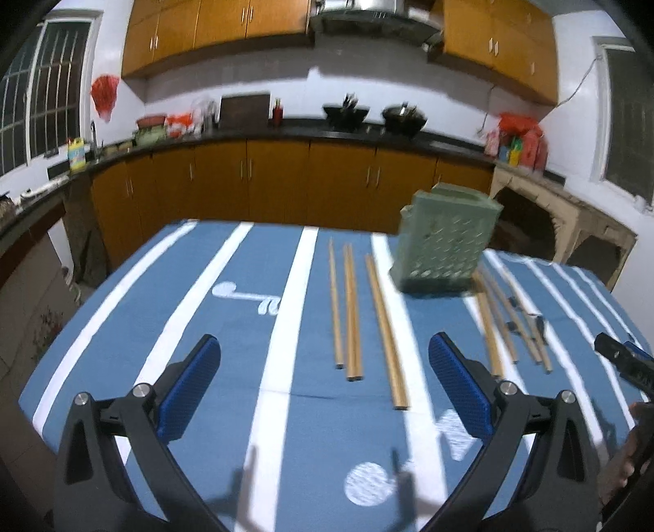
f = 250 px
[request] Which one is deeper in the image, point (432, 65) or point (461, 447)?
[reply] point (432, 65)
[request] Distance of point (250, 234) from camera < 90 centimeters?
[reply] yep
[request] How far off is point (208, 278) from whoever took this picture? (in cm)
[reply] 33.3 centimeters
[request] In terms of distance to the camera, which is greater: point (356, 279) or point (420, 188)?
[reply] point (420, 188)
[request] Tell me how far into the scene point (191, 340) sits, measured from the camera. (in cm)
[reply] 23.8 centimeters
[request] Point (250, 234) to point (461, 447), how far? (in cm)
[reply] 45.2 centimeters
